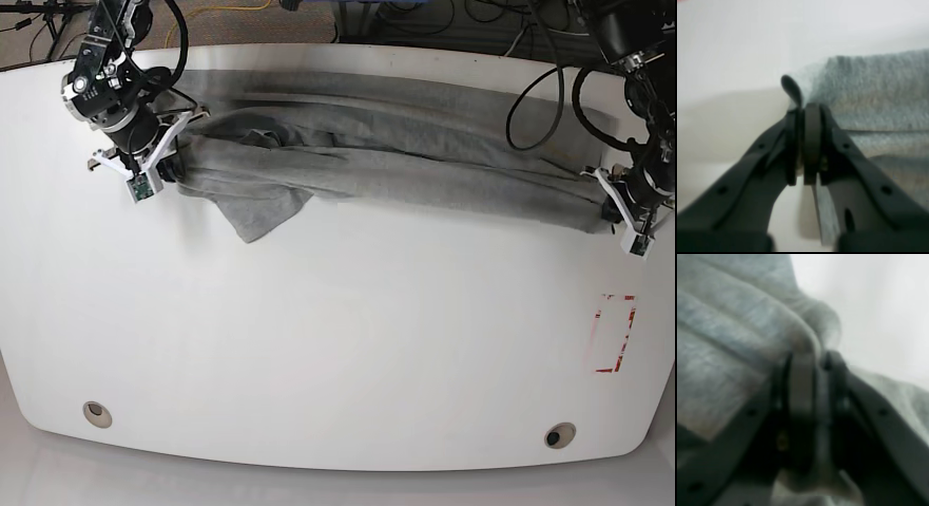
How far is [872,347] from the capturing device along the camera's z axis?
20.8 cm

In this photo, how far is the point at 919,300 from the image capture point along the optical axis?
0.698 ft

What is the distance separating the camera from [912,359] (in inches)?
8.19

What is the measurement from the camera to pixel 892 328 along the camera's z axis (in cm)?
21.0

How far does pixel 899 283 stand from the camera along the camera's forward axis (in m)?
0.213

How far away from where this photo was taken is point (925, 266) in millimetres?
215

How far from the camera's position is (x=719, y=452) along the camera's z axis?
0.228ft
